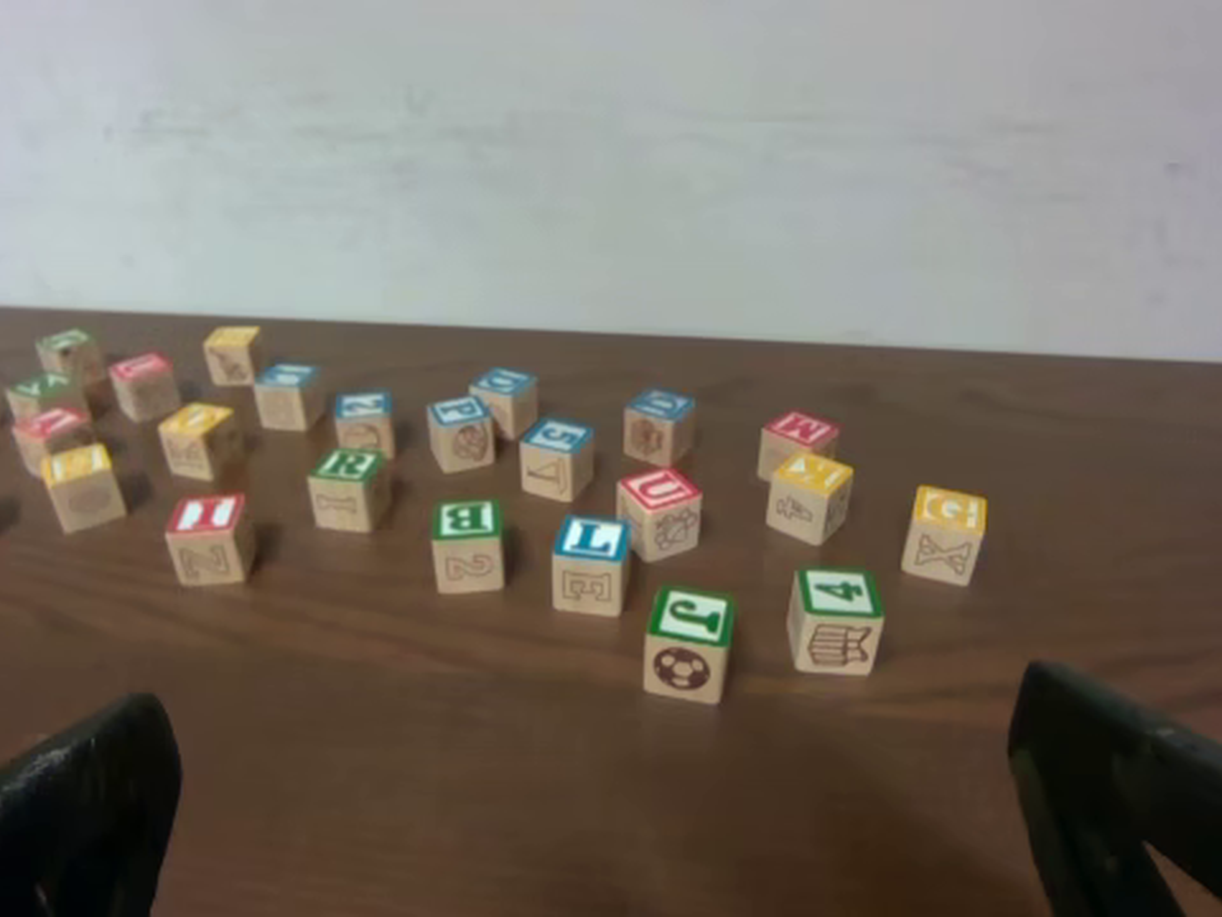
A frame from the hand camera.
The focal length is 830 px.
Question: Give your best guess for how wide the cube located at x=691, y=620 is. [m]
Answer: 0.030

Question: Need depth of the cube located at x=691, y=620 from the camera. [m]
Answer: 0.313

